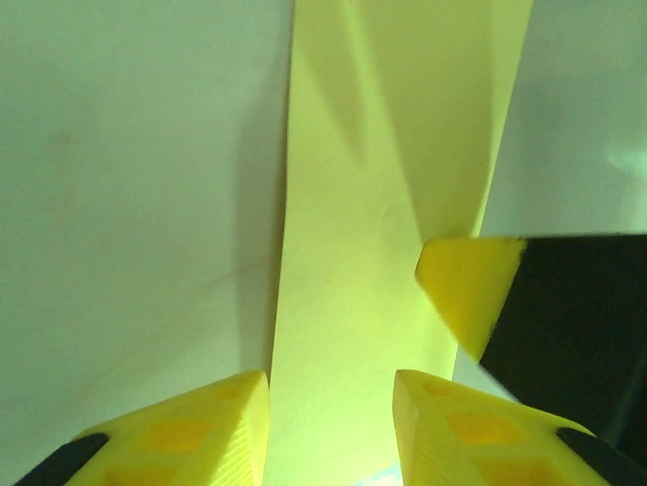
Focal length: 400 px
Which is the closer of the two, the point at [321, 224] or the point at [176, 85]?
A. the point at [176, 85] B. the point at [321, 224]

A

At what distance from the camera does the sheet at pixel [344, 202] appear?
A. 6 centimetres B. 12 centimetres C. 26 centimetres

B

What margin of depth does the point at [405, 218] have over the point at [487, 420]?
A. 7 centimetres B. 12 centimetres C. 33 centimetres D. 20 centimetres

A

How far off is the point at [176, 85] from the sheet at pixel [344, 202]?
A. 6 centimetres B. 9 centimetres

A

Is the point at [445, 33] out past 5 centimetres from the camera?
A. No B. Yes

B

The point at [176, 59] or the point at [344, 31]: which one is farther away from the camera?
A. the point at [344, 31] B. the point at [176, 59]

A

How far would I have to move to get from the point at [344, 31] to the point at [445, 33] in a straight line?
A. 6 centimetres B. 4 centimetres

B

